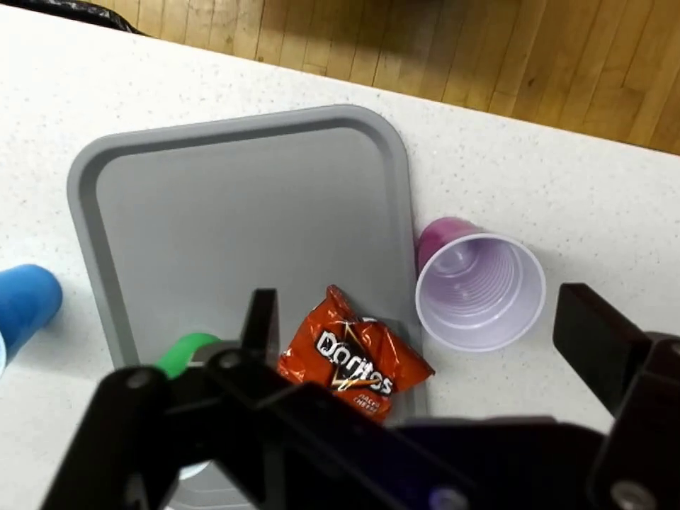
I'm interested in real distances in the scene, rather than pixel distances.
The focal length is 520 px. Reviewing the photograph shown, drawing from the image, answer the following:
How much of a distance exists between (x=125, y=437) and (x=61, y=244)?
0.463 metres

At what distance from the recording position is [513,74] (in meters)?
1.250

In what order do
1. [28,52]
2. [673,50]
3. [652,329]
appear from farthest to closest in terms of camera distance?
[673,50] → [652,329] → [28,52]

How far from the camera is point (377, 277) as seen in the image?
492mm

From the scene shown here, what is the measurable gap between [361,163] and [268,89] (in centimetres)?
10.3

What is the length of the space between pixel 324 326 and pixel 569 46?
3.568ft

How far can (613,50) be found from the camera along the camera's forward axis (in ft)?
4.045

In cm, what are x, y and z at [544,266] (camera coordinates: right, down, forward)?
(19.1, 1.1, 49.2)

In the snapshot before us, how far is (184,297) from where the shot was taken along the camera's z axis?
19.73 inches

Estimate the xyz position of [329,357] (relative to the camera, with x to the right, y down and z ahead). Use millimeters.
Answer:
(-10, 93, 472)

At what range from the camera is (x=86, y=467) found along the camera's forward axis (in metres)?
0.081

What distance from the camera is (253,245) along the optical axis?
19.05 inches

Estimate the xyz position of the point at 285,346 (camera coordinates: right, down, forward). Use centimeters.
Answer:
(-5.5, 9.1, 51.7)

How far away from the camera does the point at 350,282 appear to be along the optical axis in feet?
1.622

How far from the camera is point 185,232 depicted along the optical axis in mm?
480

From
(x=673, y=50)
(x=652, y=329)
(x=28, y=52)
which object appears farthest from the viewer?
(x=673, y=50)

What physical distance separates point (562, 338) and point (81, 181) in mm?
427

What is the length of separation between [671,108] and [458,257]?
1103 millimetres

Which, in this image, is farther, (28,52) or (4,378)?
(4,378)

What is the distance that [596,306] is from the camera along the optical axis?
0.144 metres

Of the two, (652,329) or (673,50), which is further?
(673,50)

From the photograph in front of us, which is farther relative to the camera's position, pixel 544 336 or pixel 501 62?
pixel 501 62

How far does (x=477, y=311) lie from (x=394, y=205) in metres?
0.115
